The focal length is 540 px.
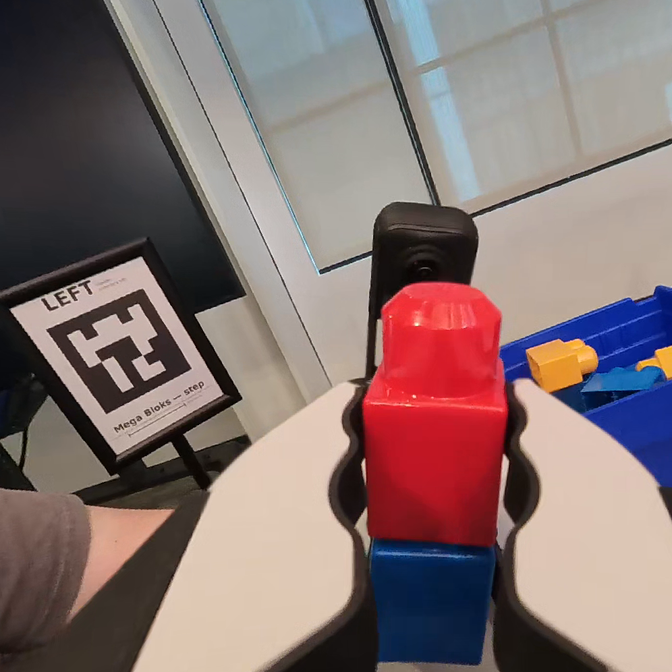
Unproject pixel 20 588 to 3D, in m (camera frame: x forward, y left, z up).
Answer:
(0.406, 0.213, -0.181)

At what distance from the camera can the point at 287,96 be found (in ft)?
9.494

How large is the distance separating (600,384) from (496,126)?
2.592m

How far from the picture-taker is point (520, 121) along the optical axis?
8.979 feet

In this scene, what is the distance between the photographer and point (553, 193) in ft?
8.925

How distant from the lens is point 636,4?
2.541m

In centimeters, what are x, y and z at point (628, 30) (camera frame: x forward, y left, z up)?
(256.7, -139.7, 141.0)

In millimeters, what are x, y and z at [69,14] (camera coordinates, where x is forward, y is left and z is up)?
(1429, 537, 665)

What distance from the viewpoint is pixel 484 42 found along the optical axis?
269.3 cm

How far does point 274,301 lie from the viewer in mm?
2829

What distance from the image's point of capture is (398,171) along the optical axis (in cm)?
288.4

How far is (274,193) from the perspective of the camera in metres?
2.940

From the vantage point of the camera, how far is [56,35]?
1.445 m
